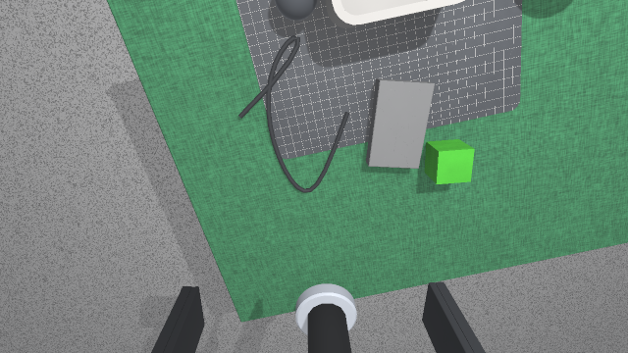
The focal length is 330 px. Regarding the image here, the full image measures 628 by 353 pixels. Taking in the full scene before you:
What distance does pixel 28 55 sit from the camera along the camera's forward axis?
1.155 metres

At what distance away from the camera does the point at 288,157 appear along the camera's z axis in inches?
16.03

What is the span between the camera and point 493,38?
1.193 ft

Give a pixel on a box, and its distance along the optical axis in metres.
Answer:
[398, 123], 0.375 metres

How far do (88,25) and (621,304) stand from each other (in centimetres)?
266.9

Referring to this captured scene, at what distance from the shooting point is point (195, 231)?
1.439 metres

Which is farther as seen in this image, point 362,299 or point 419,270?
point 362,299

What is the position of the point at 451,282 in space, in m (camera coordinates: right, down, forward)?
(0.665, 0.514, 1.591)

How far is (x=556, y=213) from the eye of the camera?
451mm

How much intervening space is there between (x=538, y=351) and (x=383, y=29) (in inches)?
84.08

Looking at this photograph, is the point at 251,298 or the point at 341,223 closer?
the point at 341,223

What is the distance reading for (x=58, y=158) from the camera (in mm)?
1296

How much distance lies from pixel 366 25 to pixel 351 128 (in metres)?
0.113

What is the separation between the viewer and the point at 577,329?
173.5 cm

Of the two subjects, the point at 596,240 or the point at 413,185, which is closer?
the point at 413,185

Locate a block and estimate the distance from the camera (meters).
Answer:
[448, 161], 0.374 meters

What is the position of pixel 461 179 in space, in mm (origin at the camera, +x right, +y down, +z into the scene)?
(172, 4, 383)

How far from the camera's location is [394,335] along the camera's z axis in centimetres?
170.7

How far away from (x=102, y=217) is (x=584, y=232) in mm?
1585
